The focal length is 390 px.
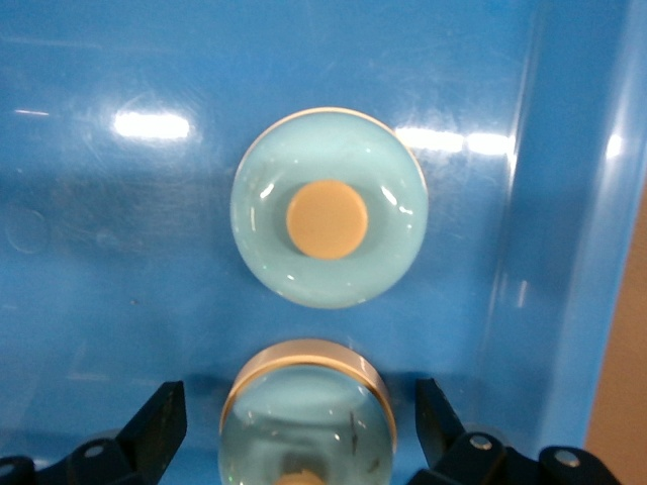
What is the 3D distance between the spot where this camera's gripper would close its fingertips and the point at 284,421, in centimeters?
4.6

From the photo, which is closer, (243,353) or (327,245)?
(327,245)

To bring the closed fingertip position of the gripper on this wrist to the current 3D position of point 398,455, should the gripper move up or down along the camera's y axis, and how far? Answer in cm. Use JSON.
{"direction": "down", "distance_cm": 2.4}

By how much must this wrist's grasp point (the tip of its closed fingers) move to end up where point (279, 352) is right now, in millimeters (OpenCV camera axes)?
(-6, -21, -23)

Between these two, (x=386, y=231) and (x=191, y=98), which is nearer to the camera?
(x=386, y=231)

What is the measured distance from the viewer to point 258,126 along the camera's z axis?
5.28 inches

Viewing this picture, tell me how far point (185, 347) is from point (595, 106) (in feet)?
0.511

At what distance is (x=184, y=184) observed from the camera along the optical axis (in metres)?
0.138

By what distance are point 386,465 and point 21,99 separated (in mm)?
174

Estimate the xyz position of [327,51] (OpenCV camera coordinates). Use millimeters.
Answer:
(0, -64, 130)

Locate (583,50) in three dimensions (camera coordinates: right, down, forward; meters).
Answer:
(0.074, -0.056, 0.112)

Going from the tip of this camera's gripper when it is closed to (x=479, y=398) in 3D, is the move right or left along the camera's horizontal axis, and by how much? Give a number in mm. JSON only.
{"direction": "right", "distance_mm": 68}

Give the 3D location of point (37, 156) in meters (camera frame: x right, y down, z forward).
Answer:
(-0.103, -0.031, 0.138)

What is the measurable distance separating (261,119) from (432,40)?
6.2 cm

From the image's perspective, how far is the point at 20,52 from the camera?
133 mm

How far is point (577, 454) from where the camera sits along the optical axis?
95 mm

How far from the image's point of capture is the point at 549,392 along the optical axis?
0.118 meters

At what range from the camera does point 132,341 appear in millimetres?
149

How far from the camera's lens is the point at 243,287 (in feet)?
0.473

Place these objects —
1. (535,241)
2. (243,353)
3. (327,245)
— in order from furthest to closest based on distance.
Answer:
(243,353), (535,241), (327,245)

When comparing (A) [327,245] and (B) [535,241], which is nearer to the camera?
(A) [327,245]

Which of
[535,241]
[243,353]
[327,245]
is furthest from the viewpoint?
[243,353]

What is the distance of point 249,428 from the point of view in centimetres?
12.0

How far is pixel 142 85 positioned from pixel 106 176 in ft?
0.113

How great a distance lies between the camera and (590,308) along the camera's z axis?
112 millimetres

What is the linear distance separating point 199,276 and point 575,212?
12.5cm
